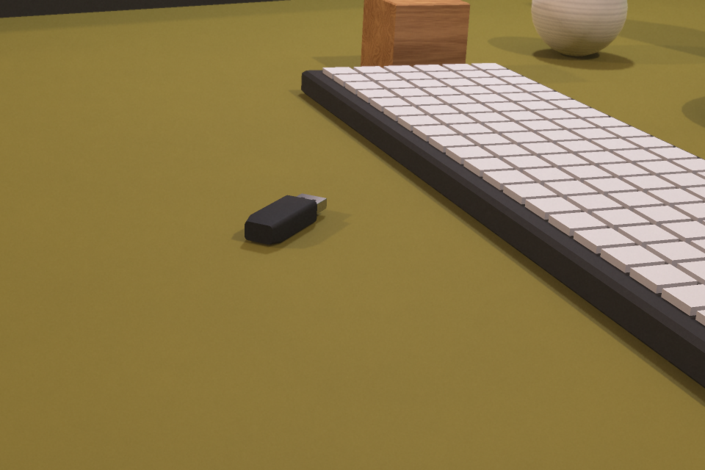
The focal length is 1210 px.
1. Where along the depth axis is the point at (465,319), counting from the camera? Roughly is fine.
41 cm.
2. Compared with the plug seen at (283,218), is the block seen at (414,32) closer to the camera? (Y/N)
N.
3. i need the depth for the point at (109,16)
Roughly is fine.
91 cm.
